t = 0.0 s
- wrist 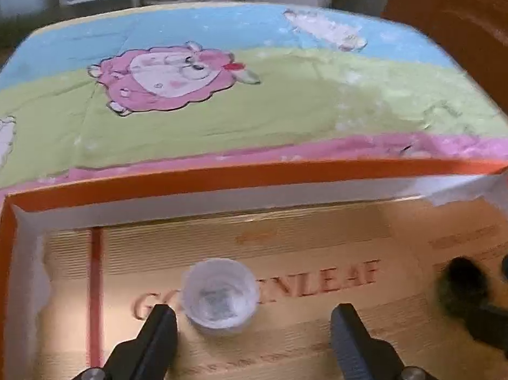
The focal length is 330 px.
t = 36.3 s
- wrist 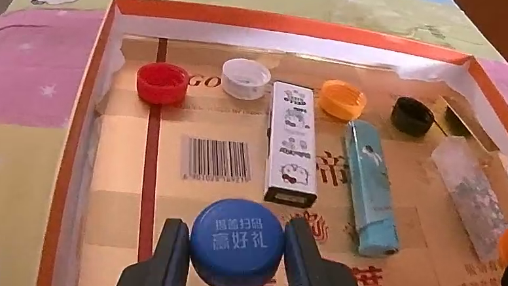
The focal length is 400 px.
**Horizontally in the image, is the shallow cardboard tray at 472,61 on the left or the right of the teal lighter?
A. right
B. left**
A

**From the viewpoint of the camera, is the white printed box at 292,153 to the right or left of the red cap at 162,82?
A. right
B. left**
A

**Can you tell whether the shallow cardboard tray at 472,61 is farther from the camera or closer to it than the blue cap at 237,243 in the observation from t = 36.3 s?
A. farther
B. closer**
A

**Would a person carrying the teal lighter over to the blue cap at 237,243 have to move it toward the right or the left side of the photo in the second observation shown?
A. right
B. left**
B

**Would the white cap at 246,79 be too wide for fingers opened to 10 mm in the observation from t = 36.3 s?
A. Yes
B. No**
A

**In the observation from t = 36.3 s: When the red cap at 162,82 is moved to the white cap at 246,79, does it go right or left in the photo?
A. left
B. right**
B

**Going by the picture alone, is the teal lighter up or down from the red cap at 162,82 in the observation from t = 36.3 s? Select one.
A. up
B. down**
B

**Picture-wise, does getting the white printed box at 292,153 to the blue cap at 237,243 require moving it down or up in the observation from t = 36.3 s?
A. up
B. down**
B

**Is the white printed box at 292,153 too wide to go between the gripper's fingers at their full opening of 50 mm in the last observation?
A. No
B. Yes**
A

